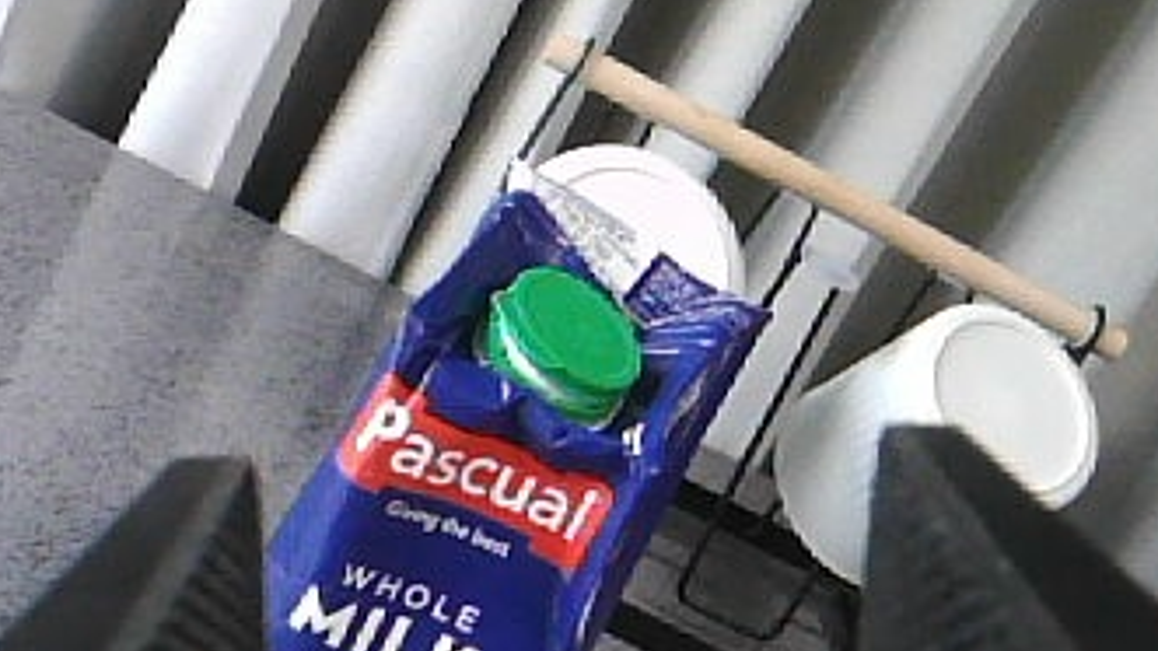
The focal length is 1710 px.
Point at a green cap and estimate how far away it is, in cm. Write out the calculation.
Pixel: (561, 334)
Edges: (497, 294), (631, 384)
Apparent span = √((631 − 497)² + (384 − 294)²) = 161 px
Real span ≈ 3.1 cm
Distance = focal length × real span / apparent span = 1710 × 3.1 / 161 = 32.9 cm
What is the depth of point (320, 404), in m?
0.676
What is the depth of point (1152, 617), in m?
0.090
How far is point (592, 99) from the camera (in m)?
0.738
